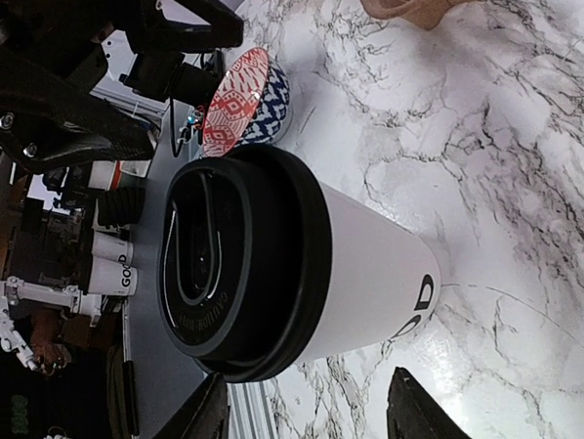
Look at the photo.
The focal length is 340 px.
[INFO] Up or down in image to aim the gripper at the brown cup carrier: Up.
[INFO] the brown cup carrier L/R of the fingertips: Right.
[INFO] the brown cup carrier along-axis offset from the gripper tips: 14.9 cm.
